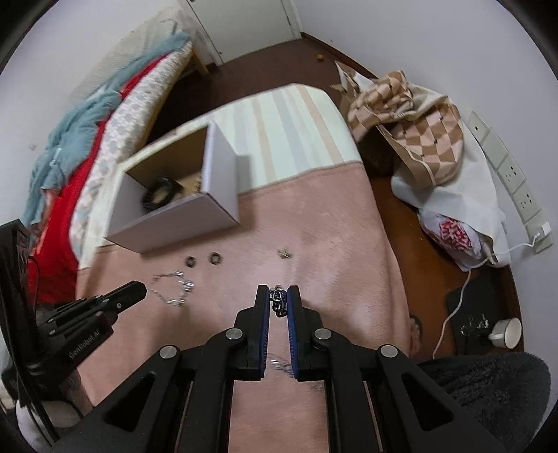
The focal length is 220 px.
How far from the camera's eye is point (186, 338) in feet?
0.692

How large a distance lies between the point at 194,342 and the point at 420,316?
1.942 feet

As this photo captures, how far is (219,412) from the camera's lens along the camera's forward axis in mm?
39

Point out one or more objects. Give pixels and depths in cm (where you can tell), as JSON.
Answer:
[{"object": "small earring", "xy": [284, 253], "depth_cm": 21.7}, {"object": "white cardboard box", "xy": [174, 227], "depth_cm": 22.8}, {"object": "twisted dark chain", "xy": [278, 301]}, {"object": "power strip", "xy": [509, 174]}]

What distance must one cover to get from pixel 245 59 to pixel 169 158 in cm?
203.0

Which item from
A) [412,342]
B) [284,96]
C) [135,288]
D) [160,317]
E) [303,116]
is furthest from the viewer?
[412,342]

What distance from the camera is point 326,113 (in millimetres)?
272

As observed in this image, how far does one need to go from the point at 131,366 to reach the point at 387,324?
13.09 inches

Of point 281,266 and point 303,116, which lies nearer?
point 281,266

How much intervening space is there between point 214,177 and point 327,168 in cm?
13.0

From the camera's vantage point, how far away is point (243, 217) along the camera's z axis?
0.248 meters

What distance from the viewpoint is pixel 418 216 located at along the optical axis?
22.57 inches

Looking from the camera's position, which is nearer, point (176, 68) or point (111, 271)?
point (111, 271)

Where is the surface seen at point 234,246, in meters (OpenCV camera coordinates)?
(-0.048, 0.011, 0.237)

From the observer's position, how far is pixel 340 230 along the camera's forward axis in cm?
20.9

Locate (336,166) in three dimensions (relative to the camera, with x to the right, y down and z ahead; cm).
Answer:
(7.0, -8.4, 23.9)

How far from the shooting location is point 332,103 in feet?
0.911

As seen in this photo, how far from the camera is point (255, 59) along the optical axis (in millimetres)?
1450
